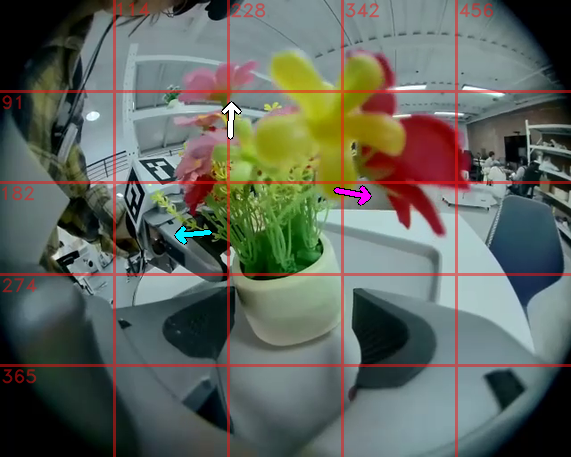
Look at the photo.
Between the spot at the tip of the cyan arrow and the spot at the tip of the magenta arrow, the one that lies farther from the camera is the spot at the tip of the magenta arrow.
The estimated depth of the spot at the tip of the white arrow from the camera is 122.6 cm.
